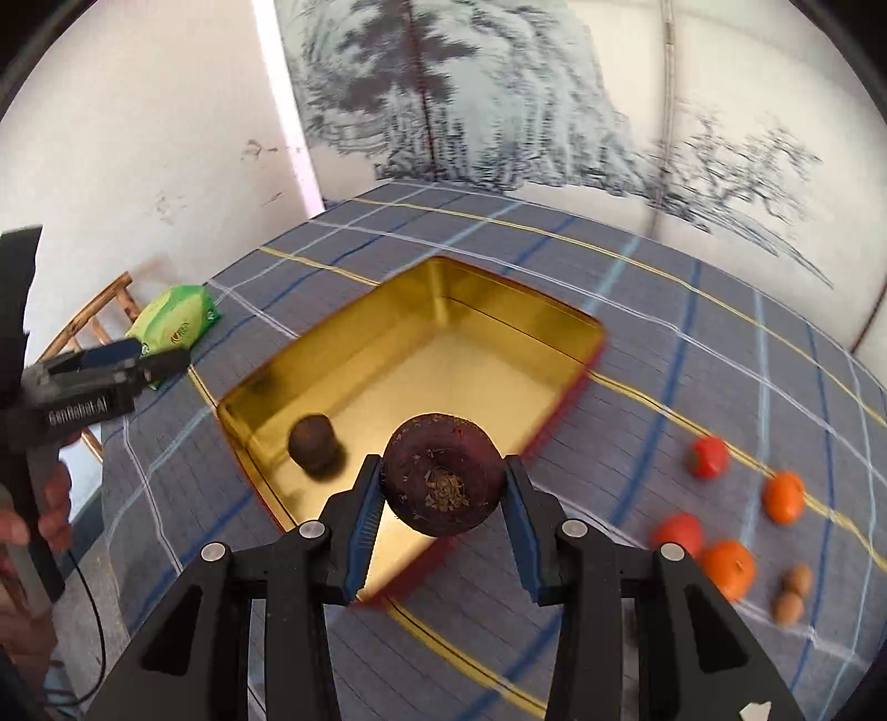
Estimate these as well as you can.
[request] Do you know how wide the dark fruit at (442, 466) is?
[a] 4.1 centimetres [b] 8.5 centimetres
[reply] a
[request] How much is the distance from the green packet at (180, 314) to the dark fruit at (442, 466)?
[a] 5.2 centimetres [b] 39.1 centimetres [c] 20.0 centimetres [d] 10.2 centimetres
[reply] b
[request] Which sits in front relative to the camera, the green packet or the dark fruit at (442, 466)?
[a] the green packet [b] the dark fruit
[reply] b
